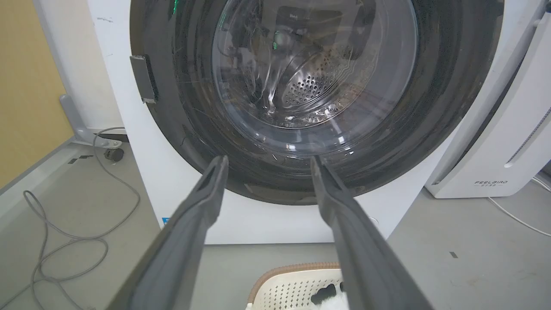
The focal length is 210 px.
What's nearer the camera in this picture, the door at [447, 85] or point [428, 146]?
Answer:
door at [447, 85]
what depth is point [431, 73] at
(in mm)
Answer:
301
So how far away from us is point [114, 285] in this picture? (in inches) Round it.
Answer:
19
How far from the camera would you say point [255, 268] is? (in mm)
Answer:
534
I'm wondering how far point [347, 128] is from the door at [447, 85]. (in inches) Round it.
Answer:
6
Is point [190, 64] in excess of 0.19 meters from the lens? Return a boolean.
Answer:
True
